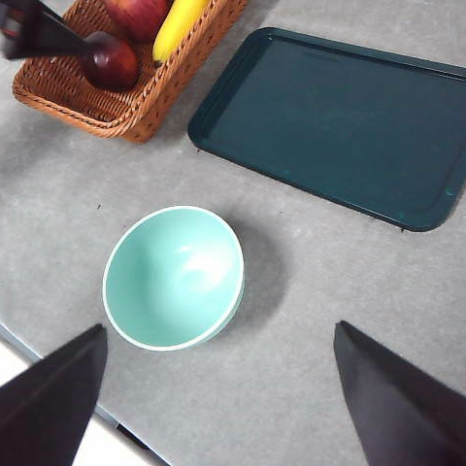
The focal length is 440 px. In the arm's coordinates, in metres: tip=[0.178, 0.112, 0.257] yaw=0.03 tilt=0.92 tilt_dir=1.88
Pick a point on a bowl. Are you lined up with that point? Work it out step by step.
Bowl: pixel (175, 278)
Where the gripper would land, going straight down: (329, 421)
Error right in the picture ≈ -0.120 m
Error up in the picture ≈ 0.119 m
Picture right, in the arm's axes = (cos(yaw), sin(yaw)) = (cos(0.03), sin(0.03)) = (1.000, 0.030)
Picture up, in the arm's axes = (-sin(yaw), cos(yaw)) = (-0.030, 1.000)
Move = error right × picture right + error up × picture up = -0.120 × (1.000, 0.030) + 0.119 × (-0.030, 1.000) = (-0.124, 0.115) m
Target = tip + move = (0.178, 0.112) + (-0.124, 0.115) = (0.054, 0.227) m
Length of the move = √((-0.124)² + 0.115²) = 0.169 m
Lined up (within 0.02 m)? 0.169 ≥ 0.02, so no
